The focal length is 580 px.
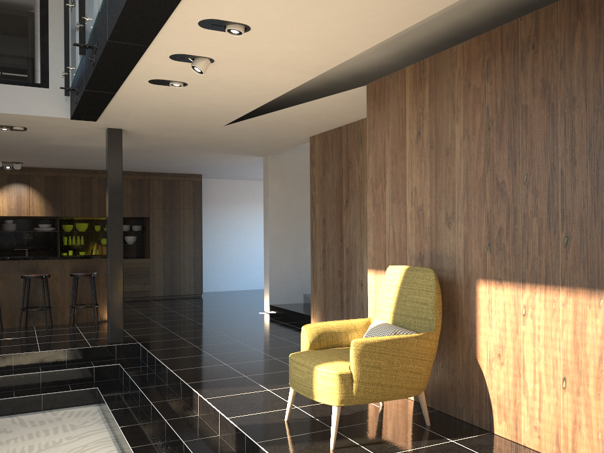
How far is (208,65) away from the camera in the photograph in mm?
4498

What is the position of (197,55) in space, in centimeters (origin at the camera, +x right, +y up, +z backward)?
(-79, 129, -440)

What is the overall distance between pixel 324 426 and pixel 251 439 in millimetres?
545

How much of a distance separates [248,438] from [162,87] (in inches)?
126

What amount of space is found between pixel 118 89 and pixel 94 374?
3396mm

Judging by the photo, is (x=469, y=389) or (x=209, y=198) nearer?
(x=469, y=389)

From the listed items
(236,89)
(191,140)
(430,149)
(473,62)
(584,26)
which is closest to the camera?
(584,26)

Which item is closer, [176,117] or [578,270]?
[578,270]

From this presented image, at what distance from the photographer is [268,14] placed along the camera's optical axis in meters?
3.59

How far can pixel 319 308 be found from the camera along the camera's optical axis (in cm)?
777

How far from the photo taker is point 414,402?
4575 millimetres

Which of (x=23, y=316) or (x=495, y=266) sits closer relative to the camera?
(x=495, y=266)

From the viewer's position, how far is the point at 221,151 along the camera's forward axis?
9.44 metres

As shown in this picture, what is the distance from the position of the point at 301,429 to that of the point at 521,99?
2608mm

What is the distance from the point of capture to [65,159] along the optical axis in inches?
404

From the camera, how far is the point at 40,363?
6755mm

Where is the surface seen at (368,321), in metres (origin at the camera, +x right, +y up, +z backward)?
(0.52, -0.75, -4.53)

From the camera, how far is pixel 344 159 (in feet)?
23.6

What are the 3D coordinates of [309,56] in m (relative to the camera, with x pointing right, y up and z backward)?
(0.06, 1.29, -4.43)

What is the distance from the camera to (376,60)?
18.4 feet

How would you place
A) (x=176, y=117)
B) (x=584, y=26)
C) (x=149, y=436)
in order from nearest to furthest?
(x=584, y=26) < (x=149, y=436) < (x=176, y=117)

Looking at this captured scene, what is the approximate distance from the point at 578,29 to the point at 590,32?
0.29 ft

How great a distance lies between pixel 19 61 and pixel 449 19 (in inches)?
1064
